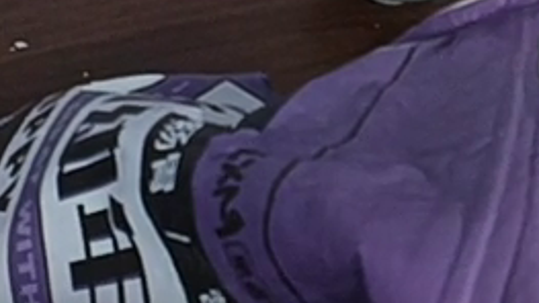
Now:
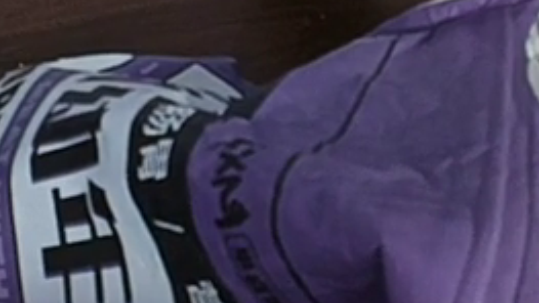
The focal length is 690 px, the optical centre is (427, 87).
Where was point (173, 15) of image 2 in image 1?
[232, 25]
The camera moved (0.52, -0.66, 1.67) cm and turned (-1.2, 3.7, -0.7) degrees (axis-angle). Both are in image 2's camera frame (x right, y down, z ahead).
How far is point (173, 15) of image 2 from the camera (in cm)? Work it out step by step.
In image 1: (232, 25)
Lens distortion: too large to triangulate
Estimated depth ≈ 44.0 cm
